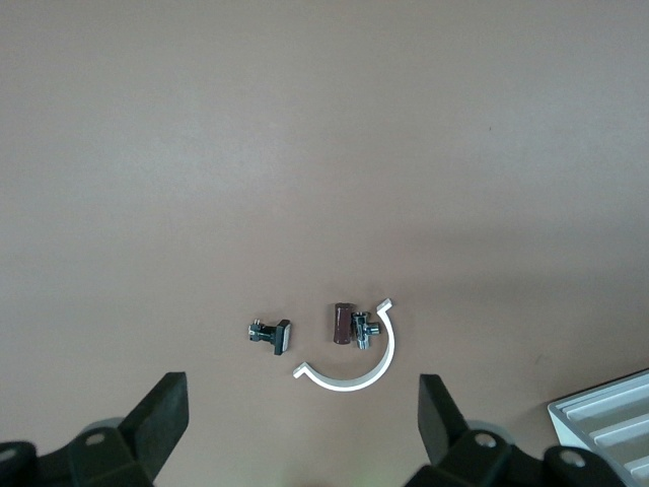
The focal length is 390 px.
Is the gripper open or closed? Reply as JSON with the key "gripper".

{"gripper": "open"}

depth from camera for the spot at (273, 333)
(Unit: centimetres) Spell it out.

Sixty-three centimetres.

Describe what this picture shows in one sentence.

A few small items, including a curved white piece, a dark brown piece and some dark fittings with metallic parts, lie on a plain greyish-beige surface, with two black gripper fingers at the bottom and part of a pale ridged object at the lower right.

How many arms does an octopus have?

An octopus has eight arms.

